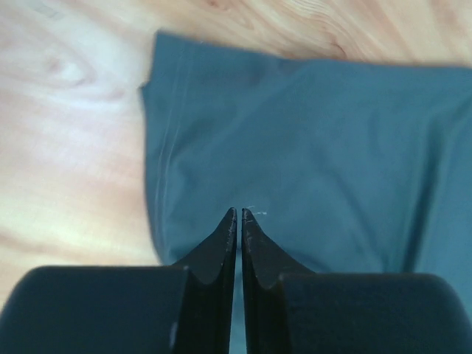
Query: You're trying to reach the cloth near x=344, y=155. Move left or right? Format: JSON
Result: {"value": "right"}
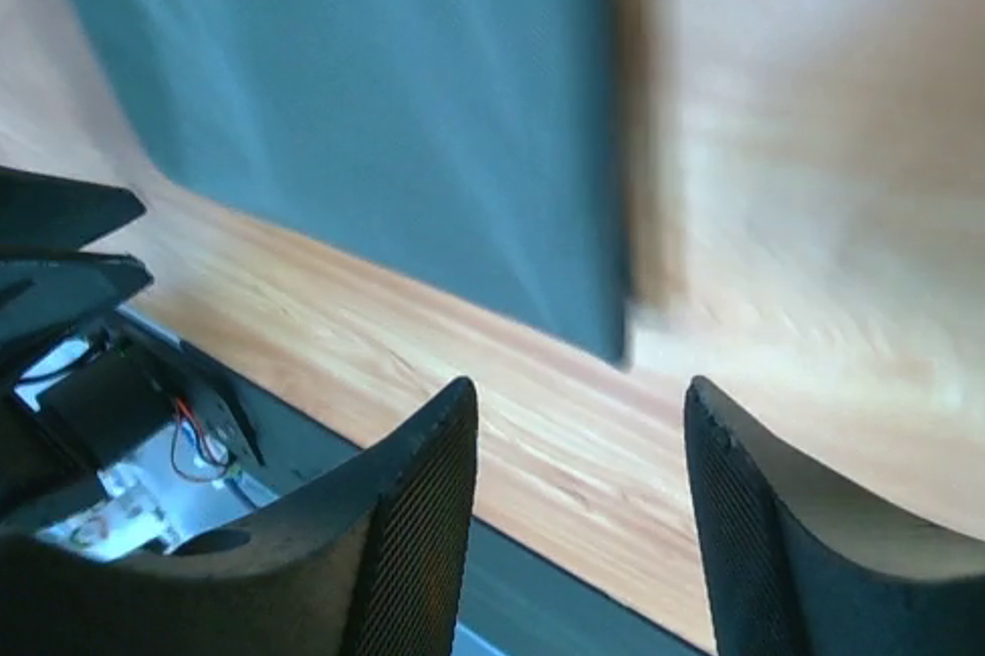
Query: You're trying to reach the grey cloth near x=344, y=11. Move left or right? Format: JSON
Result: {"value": "left"}
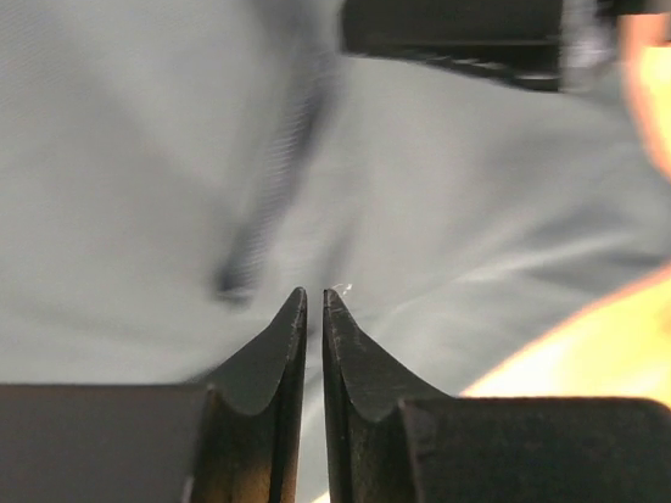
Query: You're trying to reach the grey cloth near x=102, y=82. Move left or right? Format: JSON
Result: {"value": "left"}
